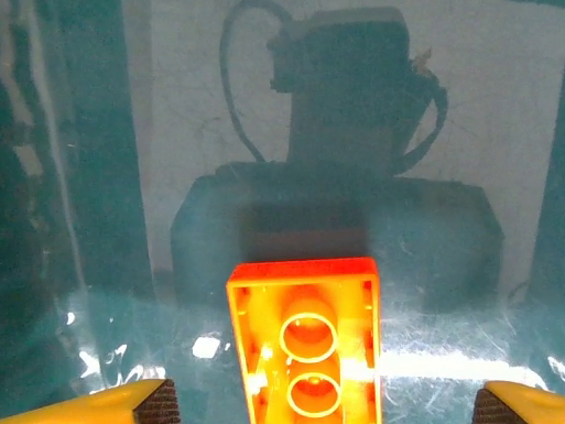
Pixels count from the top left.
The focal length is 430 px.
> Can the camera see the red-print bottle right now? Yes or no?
No
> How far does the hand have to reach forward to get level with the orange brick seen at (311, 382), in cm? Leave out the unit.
1
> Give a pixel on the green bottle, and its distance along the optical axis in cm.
Not visible
